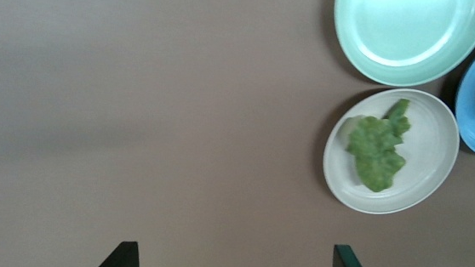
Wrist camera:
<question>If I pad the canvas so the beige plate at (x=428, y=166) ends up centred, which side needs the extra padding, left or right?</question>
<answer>right</answer>
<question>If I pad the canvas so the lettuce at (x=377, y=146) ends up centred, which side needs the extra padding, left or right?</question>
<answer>right</answer>
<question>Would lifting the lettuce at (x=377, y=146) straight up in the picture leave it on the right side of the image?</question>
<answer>yes</answer>
